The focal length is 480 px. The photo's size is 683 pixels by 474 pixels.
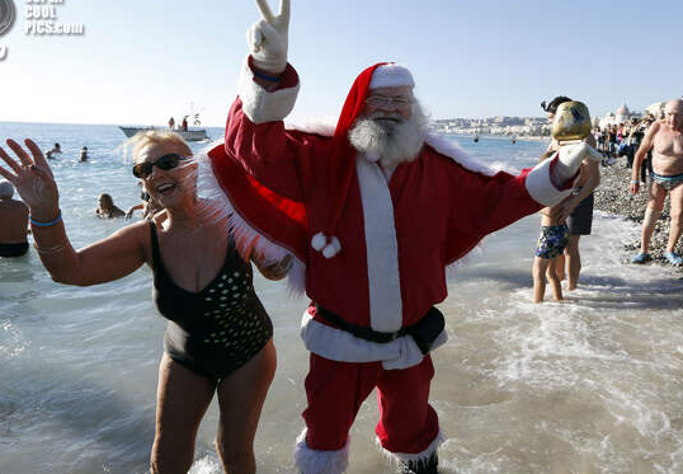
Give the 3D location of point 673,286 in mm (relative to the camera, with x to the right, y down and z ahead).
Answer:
(3729, 556, 5390)

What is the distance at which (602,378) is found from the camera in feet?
11.7

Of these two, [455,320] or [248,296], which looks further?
[455,320]

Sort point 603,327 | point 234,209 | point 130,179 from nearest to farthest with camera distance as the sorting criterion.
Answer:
1. point 234,209
2. point 603,327
3. point 130,179

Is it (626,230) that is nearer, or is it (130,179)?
(626,230)

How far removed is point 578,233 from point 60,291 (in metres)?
6.35

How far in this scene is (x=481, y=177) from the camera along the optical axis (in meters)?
2.15

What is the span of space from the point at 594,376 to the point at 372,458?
1890 millimetres

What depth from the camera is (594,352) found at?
398 cm

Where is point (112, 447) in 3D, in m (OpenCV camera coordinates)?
(-1.47, 1.35, 3.07)

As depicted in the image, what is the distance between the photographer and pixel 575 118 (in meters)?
2.19

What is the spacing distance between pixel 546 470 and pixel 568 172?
1724 mm

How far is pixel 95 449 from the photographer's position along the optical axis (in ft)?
10.1

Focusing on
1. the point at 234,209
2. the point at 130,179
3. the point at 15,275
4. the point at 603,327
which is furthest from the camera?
the point at 130,179

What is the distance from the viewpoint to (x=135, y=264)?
82.0 inches

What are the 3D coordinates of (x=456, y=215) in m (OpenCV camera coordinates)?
(0.51, -0.10, 2.15)

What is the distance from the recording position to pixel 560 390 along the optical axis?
11.2ft

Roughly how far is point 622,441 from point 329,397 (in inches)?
76.3

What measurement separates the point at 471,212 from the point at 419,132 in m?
0.42

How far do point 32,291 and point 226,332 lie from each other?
18.1 ft

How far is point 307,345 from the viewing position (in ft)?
7.09

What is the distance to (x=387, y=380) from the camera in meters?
2.24

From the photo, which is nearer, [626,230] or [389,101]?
[389,101]
